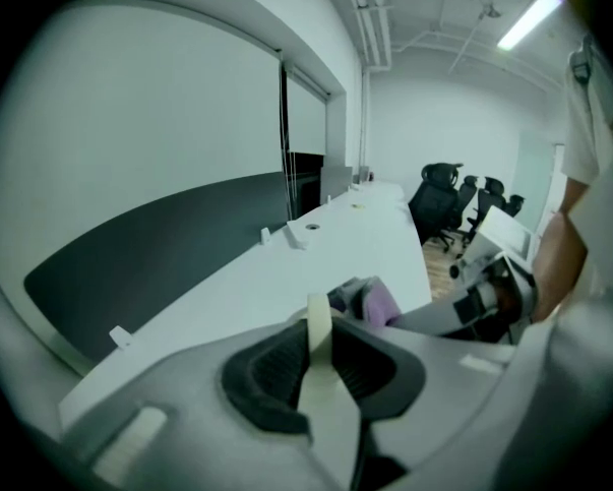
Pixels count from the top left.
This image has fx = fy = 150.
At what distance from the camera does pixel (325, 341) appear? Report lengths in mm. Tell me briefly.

Around 92 millimeters.

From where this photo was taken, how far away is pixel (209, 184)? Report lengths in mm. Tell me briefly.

It's 348 millimeters away.

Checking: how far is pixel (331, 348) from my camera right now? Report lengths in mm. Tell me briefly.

The camera is 90 millimeters from pixel (331, 348).

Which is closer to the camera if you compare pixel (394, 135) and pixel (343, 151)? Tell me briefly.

Pixel (343, 151) is closer.

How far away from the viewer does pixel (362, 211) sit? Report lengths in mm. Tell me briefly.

The camera is 919 millimeters from pixel (362, 211).

